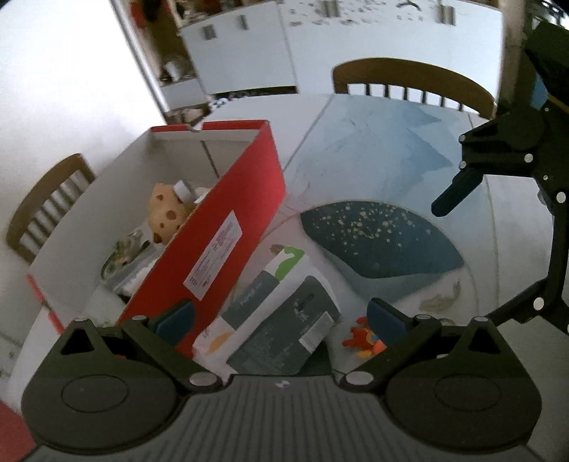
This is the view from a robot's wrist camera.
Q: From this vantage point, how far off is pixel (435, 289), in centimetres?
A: 22.0cm.
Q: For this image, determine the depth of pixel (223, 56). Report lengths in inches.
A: The camera is 75.9in from pixel (223, 56).
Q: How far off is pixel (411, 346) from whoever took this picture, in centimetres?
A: 7.5cm.
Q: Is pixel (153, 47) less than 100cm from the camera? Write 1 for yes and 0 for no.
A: 0
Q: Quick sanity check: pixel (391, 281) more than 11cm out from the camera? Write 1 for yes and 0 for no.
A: 1
